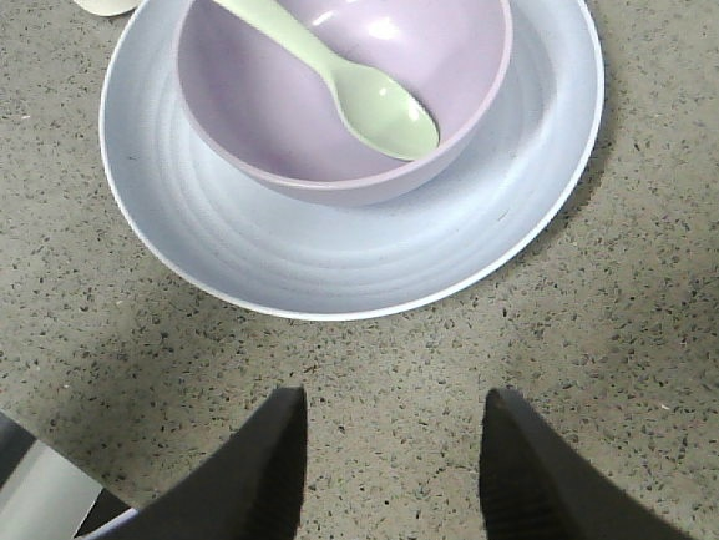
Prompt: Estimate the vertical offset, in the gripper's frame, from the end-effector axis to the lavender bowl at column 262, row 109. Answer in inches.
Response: 1.7 up

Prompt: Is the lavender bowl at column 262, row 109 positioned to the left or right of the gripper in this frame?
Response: left

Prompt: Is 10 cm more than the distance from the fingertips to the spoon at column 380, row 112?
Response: no

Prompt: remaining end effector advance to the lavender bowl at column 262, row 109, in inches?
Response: 7.2

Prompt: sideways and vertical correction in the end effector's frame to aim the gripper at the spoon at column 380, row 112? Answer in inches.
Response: 0.3 left; 1.6 up

